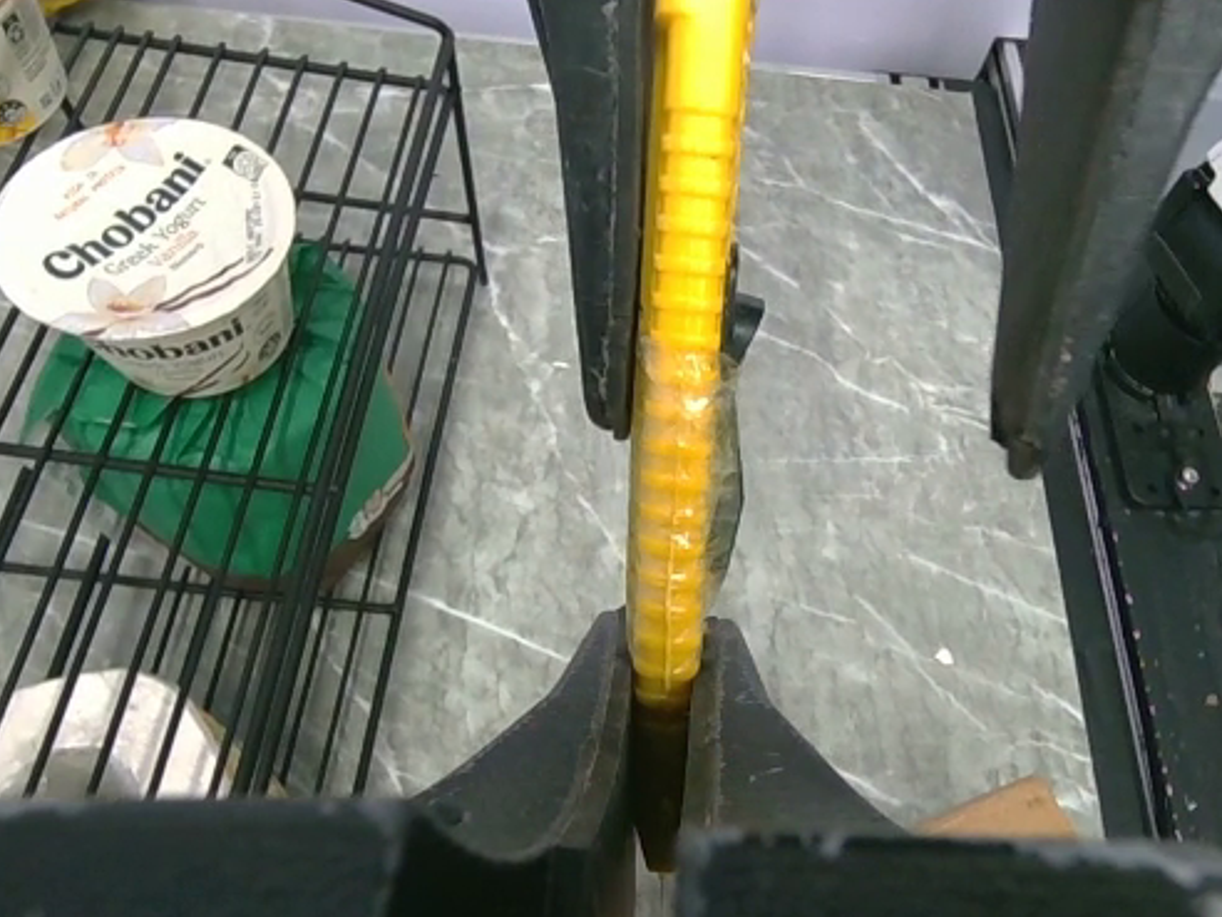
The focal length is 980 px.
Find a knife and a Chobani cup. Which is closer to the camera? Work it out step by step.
Knife: at (684, 296), depth ≈ 10.2 cm
Chobani cup: at (145, 262), depth ≈ 31.8 cm
Compare the depths: 10.2 < 31.8
Answer: knife
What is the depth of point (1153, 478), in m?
0.558
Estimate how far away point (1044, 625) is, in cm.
52.1
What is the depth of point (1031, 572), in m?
0.534
